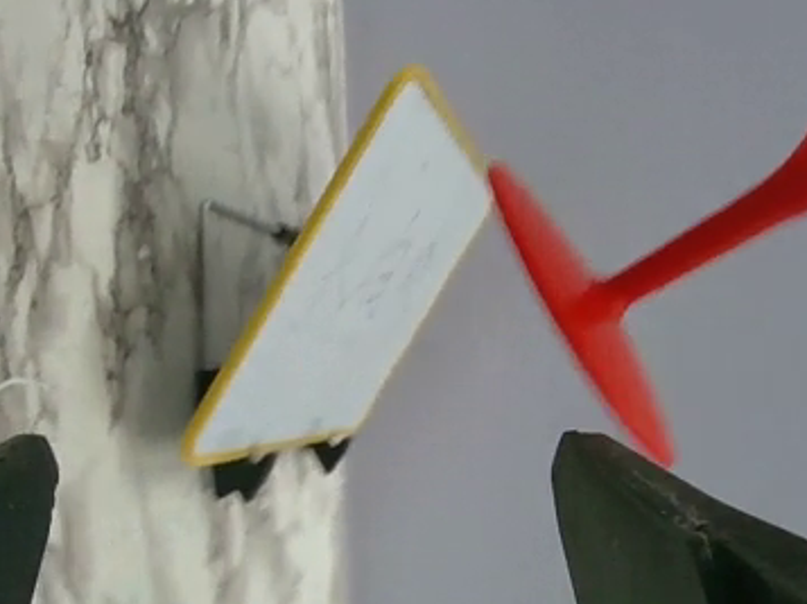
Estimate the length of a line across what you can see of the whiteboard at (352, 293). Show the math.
Actual size ≈ 21.3 cm
Edges: (257, 455), (455, 120)
Size in pixels = √((455 − 257)² + (455 − 120)²) = 389 px
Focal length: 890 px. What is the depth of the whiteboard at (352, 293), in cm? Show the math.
Distance from the camera = focal length × actual size ÷ size in pixels = 890 × 21.3 ÷ 389 = 48.7 cm
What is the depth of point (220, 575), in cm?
50.7
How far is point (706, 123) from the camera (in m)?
0.694
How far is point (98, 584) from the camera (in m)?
0.391
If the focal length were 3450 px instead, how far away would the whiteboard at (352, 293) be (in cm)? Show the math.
Distance from the camera = focal length × actual size ÷ size in pixels = 3450 × 21.3 ÷ 389 = 188.9 cm
